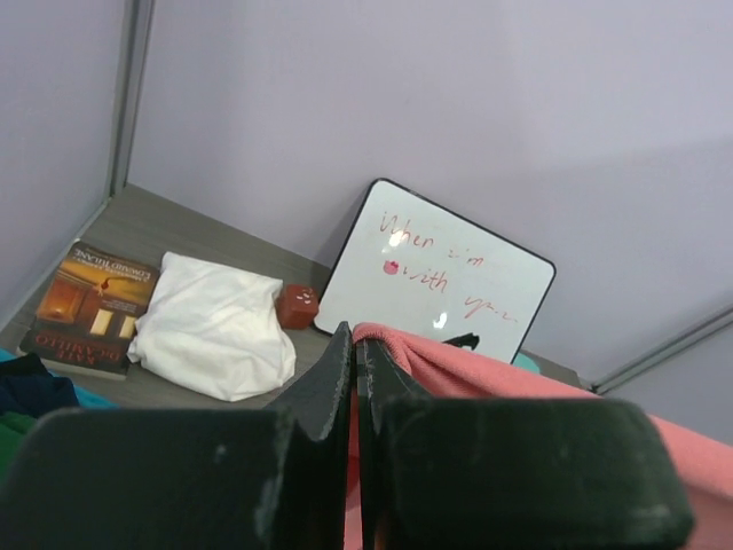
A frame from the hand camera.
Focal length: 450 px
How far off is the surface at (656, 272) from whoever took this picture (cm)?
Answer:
88.6cm
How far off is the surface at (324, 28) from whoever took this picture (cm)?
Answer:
62.7cm
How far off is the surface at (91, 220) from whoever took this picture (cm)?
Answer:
74.7cm
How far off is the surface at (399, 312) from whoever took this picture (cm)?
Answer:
83.8cm
